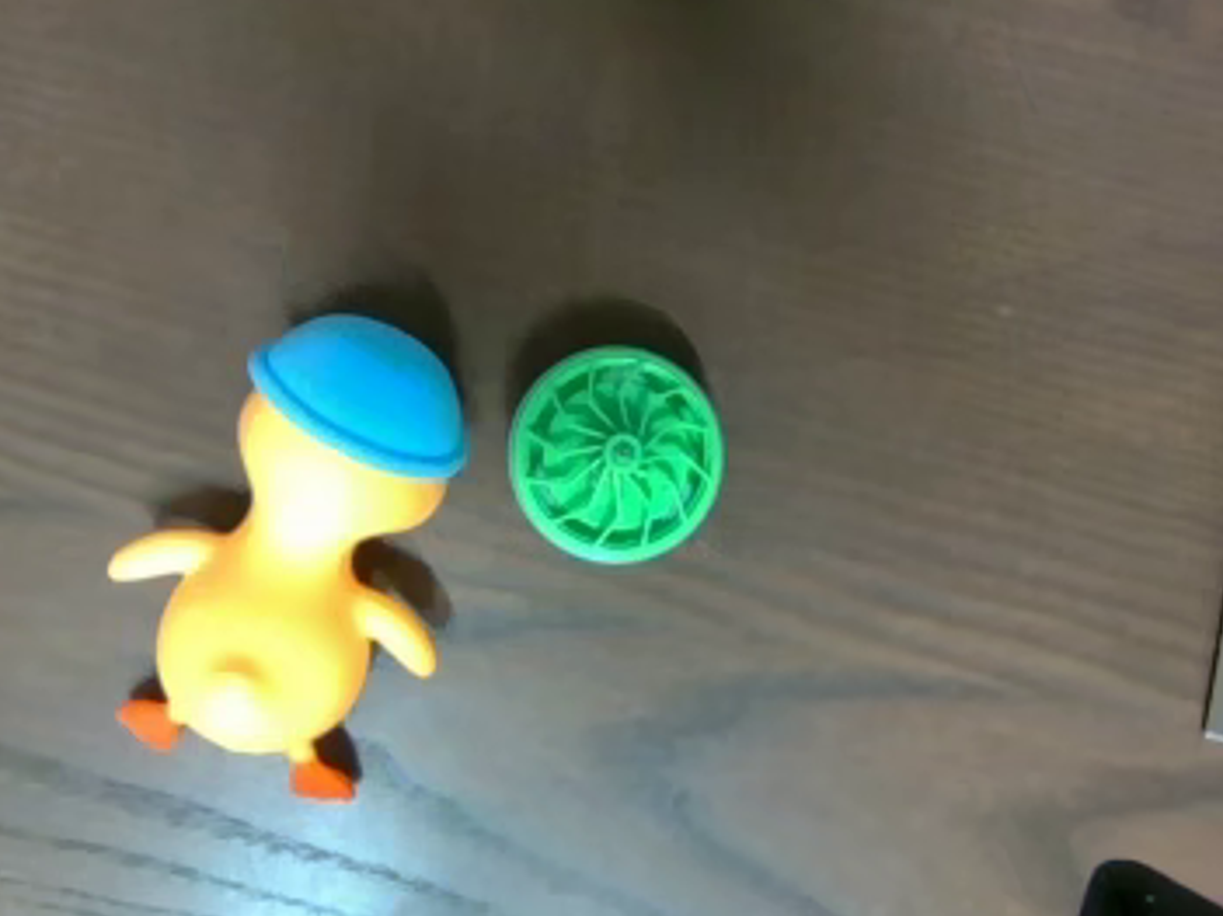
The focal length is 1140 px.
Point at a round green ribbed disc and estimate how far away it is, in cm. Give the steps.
Position in the image: (618, 430)
Opposite edges: (568, 359), (664, 552)
Size in the image = sqrt((664 - 568)**2 + (552 - 359)**2) = 216 px
True size ~ 5.2 cm
Depth = focal length * true size / size in the image = 1140 * 5.2 / 216 = 27.4 cm
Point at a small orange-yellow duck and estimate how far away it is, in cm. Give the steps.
Position in the image: (277, 625)
Opposite edges: (196, 729), (440, 364)
Size in the image = sqrt((440 - 196)**2 + (729 - 364)**2) = 439 px
True size ~ 9.9 cm
Depth = focal length * true size / size in the image = 1140 * 9.9 / 439 = 25.7 cm
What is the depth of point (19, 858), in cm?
29.4
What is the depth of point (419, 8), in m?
0.291
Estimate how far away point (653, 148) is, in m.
0.294
